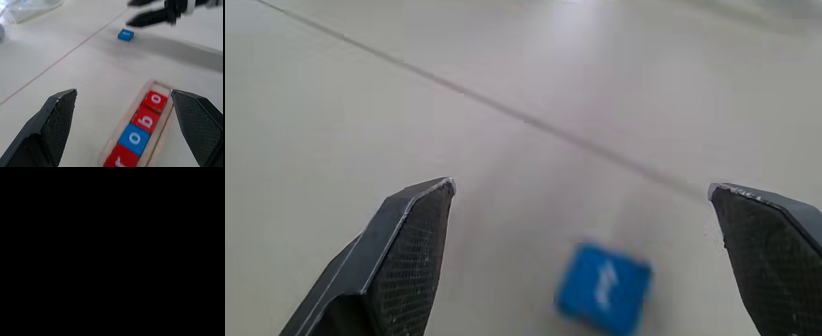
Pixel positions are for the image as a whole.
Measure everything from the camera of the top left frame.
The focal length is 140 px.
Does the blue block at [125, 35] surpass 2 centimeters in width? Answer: Yes.
